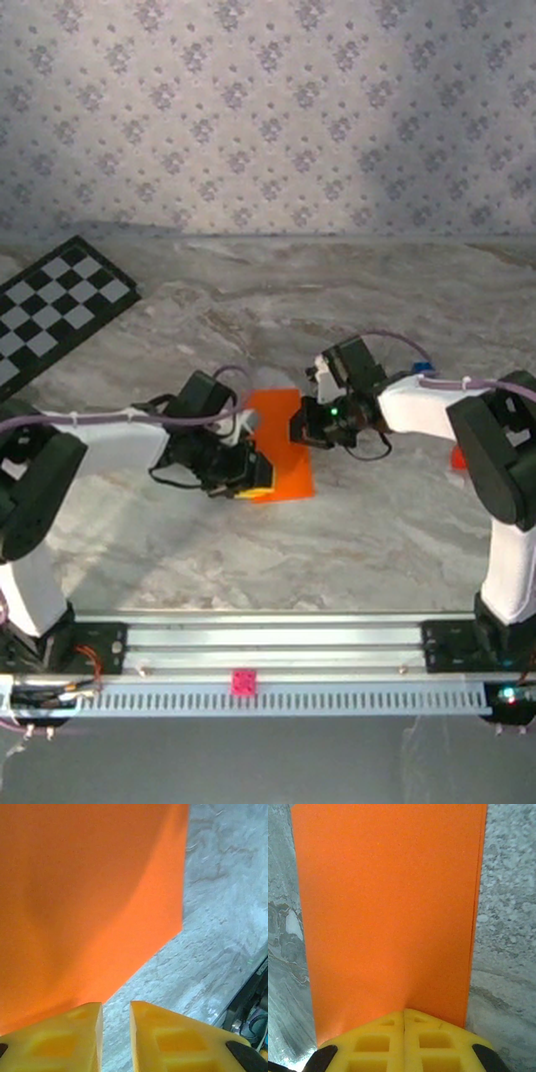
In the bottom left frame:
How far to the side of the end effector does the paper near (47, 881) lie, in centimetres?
It's 2cm left.

